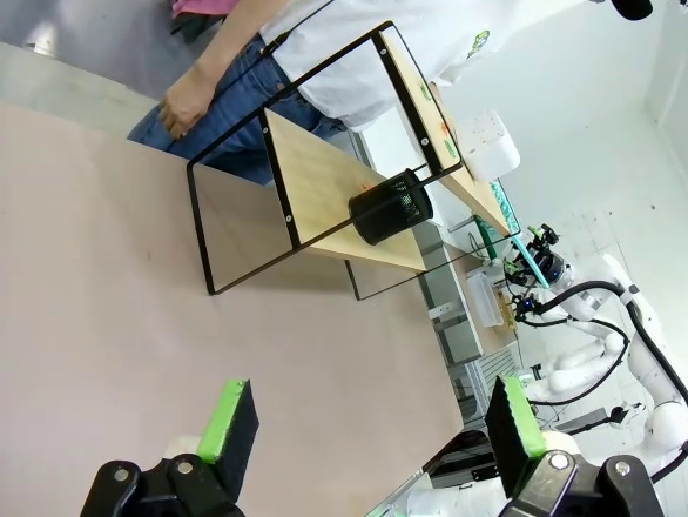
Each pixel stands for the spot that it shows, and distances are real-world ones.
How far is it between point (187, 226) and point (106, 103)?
1084mm

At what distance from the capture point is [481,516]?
0.843 m

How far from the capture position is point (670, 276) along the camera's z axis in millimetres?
2907

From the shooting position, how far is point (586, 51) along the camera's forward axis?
2305 mm

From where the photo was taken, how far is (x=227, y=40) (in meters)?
0.592

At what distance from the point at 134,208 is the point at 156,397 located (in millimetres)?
234

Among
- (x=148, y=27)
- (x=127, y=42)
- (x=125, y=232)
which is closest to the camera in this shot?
(x=125, y=232)

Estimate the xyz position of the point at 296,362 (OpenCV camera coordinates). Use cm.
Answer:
(-7.3, 16.0, 63.9)

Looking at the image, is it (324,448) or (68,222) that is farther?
(324,448)

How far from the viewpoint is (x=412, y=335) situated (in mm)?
1045

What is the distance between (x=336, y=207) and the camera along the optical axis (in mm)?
584

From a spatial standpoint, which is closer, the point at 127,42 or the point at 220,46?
the point at 220,46

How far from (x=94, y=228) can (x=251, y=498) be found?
37.1 cm

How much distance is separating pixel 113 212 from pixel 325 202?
0.275 m

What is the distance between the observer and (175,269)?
512 mm

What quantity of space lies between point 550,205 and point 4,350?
4.017 metres

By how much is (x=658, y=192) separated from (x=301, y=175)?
3.804m

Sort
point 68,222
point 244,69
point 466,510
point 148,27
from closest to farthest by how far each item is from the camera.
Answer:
point 68,222, point 244,69, point 466,510, point 148,27

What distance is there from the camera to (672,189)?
2.941 m

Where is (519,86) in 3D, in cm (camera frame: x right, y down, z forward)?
(122.1, -120.5, 263.3)

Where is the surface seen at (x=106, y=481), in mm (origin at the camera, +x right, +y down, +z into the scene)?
(-60, 55, 84)

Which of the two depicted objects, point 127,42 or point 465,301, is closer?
point 127,42

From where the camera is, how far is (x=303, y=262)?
2.516 feet
